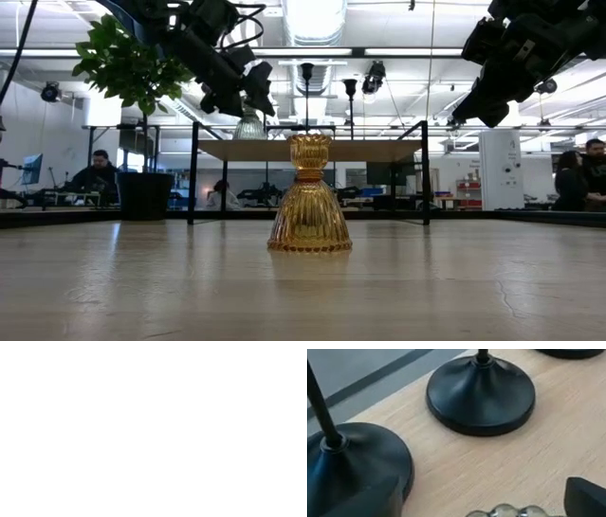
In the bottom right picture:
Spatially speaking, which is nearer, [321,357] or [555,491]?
[555,491]

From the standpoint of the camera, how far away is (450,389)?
213 mm

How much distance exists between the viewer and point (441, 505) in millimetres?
185

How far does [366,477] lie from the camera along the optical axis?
171 millimetres

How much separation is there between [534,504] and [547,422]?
5.6 cm

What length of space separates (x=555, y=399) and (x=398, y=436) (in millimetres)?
103

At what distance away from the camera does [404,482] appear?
0.179 meters

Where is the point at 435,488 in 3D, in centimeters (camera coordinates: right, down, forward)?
(-1.1, 3.0, 19.1)

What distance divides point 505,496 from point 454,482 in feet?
0.092

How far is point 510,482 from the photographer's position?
192 mm

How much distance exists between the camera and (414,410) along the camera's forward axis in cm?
22.2

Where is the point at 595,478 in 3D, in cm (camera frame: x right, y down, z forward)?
(7.6, 2.5, 19.2)

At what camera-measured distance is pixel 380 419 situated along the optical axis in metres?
0.216

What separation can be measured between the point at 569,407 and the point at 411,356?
170.0 centimetres

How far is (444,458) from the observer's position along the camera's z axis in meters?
0.202

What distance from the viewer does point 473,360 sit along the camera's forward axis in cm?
21.2

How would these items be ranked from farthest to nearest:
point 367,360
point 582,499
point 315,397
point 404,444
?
point 367,360 → point 404,444 → point 315,397 → point 582,499

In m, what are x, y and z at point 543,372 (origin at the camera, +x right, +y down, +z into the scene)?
(0.060, -0.042, 0.244)

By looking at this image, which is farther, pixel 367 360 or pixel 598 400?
pixel 367 360

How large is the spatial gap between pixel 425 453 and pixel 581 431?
0.094 m

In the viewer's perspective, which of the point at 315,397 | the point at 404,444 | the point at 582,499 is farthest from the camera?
the point at 404,444

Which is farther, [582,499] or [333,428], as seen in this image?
[333,428]

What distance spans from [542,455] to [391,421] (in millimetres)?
91
